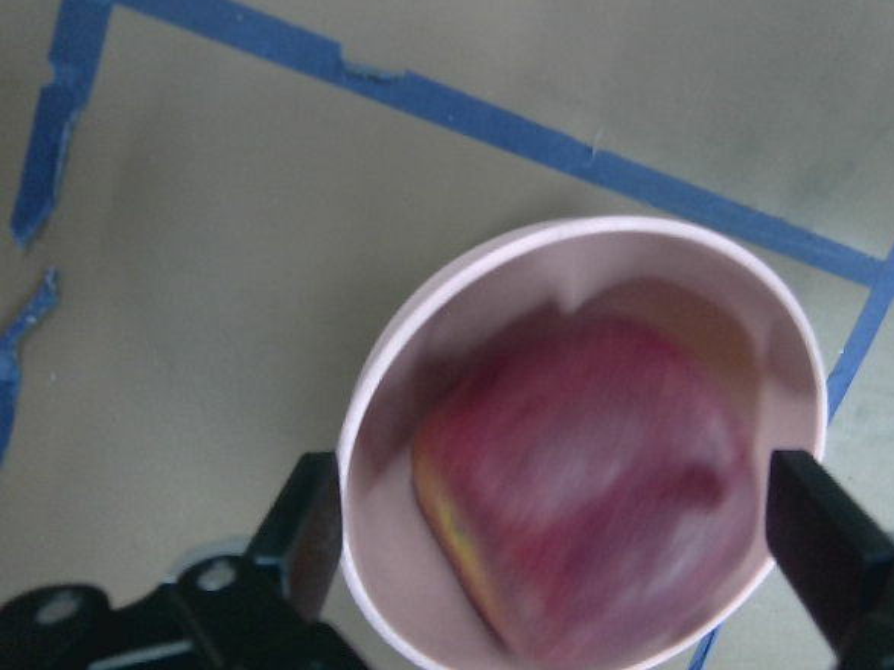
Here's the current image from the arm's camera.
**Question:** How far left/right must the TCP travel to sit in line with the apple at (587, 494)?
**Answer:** 0.3 inches to the right

